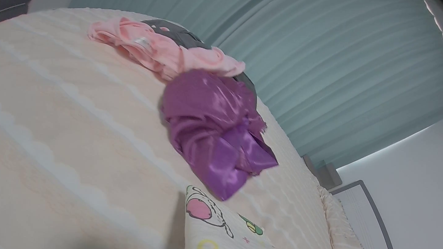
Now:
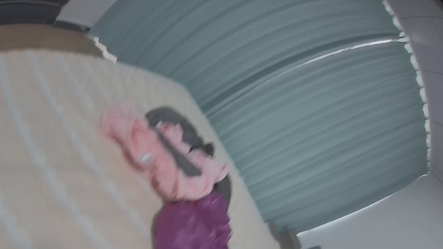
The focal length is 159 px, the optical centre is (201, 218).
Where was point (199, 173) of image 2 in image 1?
[207, 48]
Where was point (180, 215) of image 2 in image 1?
[193, 78]
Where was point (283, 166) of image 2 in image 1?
[310, 91]
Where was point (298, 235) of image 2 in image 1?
[338, 170]
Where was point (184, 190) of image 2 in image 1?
[193, 60]
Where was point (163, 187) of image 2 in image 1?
[167, 67]
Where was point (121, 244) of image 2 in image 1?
[115, 110]
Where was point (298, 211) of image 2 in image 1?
[334, 141]
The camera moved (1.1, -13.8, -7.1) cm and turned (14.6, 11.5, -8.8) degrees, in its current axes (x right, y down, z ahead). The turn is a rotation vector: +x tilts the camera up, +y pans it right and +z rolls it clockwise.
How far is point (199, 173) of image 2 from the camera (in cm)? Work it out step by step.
In image 1: (207, 48)
Lens distortion: too large to triangulate
Estimated depth ≈ 33.2 cm
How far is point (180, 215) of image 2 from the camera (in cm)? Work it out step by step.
In image 1: (193, 78)
Lens distortion: too large to triangulate
Estimated depth ≈ 27.7 cm
